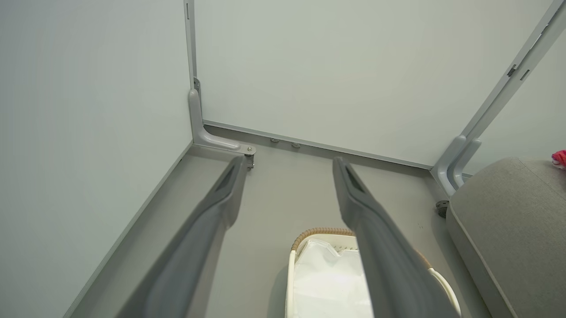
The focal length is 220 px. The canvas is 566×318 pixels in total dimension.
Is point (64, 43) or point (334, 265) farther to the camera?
point (334, 265)

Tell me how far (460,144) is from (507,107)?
18.7cm

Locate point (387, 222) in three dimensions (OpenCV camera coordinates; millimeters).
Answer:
(38, 20, 79)

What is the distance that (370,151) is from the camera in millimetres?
884

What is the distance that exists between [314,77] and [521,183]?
62.5cm

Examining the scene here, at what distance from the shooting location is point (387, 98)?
74.4 cm

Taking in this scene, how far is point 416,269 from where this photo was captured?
6.3 cm

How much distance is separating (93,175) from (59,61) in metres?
0.180

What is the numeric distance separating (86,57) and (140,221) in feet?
1.453

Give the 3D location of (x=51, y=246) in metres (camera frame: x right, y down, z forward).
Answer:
(-0.333, 0.113, 0.287)

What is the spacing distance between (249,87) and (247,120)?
5.24 inches

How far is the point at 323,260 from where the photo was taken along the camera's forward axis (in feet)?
1.652

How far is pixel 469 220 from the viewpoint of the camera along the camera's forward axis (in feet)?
1.907

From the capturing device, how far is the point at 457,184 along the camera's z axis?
843 millimetres

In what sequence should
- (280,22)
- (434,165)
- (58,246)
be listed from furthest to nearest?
(434,165) > (280,22) > (58,246)

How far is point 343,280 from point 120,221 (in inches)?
20.01

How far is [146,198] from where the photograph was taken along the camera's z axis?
530mm

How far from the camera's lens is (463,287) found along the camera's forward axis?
0.585 m

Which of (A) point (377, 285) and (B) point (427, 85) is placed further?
(B) point (427, 85)

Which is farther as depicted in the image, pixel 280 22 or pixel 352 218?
pixel 280 22

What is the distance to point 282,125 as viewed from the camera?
853 mm

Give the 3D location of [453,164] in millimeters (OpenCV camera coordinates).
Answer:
(696, -17, 868)

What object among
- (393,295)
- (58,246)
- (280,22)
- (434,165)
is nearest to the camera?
(393,295)
